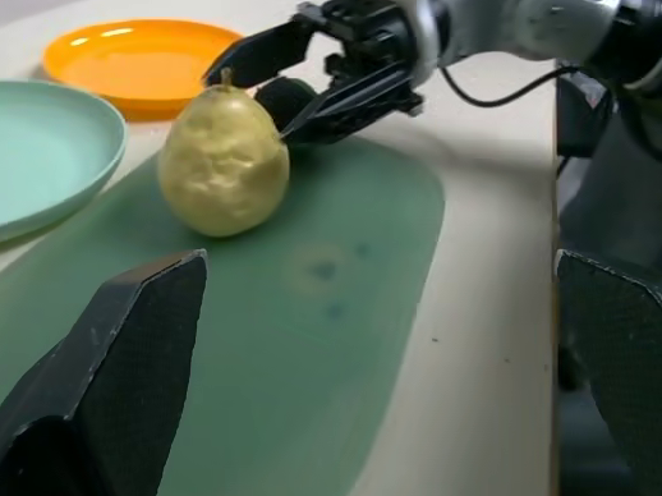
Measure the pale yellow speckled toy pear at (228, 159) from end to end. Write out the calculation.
Actual span ~ 7.3 cm
Endpoints: (173, 212), (271, 120)
Span in the image = sqrt((271 - 173)**2 + (212 - 120)**2) = 134 px
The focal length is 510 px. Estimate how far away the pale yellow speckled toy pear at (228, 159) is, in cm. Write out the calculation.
Distance from the camera = focal length * actual span / span in the image = 510 * 7.3 / 134 = 27.8 cm
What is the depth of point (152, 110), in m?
0.417
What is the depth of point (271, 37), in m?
0.315
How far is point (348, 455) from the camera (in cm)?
20.8
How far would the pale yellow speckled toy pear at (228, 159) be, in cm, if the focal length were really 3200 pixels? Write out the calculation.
Distance from the camera = focal length * actual span / span in the image = 3200 * 7.3 / 134 = 174.3 cm
